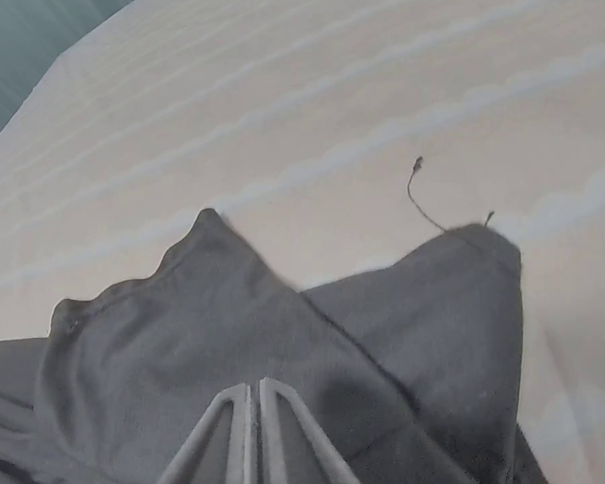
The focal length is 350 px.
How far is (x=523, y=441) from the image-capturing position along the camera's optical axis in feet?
0.344

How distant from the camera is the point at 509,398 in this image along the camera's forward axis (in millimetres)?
110

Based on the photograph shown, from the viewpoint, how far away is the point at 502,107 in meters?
0.175

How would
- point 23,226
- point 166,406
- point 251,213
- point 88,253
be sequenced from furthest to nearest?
point 23,226 > point 88,253 > point 251,213 > point 166,406

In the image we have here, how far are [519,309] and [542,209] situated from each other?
0.049 m

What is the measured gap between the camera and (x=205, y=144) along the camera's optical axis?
0.263 m

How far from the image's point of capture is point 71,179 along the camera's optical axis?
0.340 m

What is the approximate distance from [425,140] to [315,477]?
17.0cm

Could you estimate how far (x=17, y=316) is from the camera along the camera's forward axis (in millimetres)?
249

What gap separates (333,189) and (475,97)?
3.92 inches

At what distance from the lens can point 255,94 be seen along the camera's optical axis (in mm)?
272

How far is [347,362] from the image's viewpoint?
13.2cm

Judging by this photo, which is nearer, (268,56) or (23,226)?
(268,56)

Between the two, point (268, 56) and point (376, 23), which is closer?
point (376, 23)

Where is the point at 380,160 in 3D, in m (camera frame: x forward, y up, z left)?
(0.189, 0.044, -0.044)

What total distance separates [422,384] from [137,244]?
0.202 m

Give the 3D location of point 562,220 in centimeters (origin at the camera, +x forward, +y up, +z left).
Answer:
(13.6, 0.7, -11.4)

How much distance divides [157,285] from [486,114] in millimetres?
214

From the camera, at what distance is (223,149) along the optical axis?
0.822ft

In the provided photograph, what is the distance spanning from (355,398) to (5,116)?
2.408 meters

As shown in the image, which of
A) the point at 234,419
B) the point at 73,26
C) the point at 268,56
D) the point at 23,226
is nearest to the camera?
the point at 234,419

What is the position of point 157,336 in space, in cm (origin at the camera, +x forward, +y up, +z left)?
(17.7, -5.2, 7.7)
